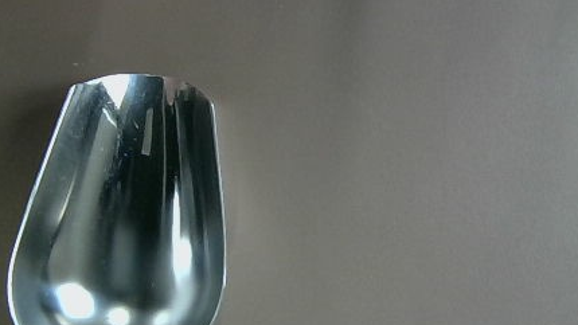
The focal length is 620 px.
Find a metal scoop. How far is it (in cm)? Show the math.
Pixel: (116, 280)
Opposite edges: (15, 247), (218, 307)
Apparent span = sqrt((218 - 15)^2 + (307 - 247)^2) = 212 px
Real span ≈ 9.6 cm
Depth = focal length * real span / apparent span = 620 * 9.6 / 212 = 28.1 cm
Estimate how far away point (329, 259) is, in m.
0.328
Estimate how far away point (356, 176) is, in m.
0.327
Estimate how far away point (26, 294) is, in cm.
28.3
